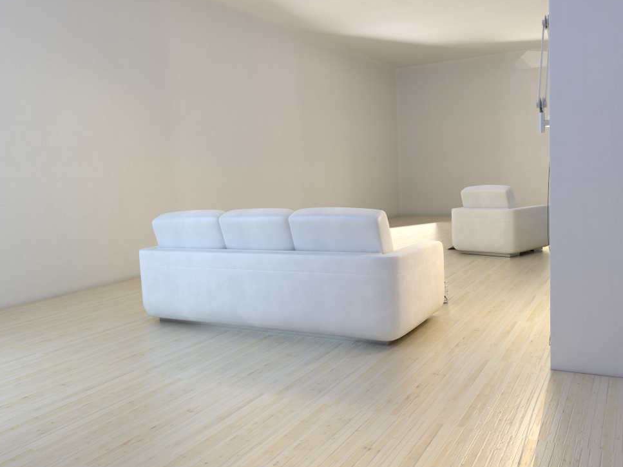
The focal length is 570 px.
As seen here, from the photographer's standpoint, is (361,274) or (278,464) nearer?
(278,464)

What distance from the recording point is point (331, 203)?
11.0 m

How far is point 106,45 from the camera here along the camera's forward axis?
6.25m

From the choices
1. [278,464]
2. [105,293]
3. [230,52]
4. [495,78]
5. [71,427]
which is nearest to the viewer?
[278,464]

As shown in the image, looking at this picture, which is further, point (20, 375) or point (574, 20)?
point (20, 375)

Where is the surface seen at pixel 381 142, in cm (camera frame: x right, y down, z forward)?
(160, -208, 1315)

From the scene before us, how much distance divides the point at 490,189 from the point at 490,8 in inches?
151

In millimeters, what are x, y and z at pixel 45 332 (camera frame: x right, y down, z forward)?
(-2003, 742, 4268)

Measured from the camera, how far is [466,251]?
23.8 feet

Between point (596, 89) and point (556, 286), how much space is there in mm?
980

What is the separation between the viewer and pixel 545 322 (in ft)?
12.8

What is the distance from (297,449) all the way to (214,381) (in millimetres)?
942

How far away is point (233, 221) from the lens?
13.0ft

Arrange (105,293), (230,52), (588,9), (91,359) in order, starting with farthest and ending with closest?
(230,52) → (105,293) → (91,359) → (588,9)

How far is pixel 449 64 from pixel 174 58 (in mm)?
8029

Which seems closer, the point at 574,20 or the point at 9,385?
the point at 574,20

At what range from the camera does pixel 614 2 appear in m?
2.68

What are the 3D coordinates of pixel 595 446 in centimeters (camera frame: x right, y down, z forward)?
(107, 80, 215)

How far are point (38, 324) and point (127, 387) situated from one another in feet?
6.37

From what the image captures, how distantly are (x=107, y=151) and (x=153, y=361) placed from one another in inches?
139

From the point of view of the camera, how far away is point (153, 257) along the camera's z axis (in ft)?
14.0

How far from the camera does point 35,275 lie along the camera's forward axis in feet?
18.1

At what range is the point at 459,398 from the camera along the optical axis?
2662mm
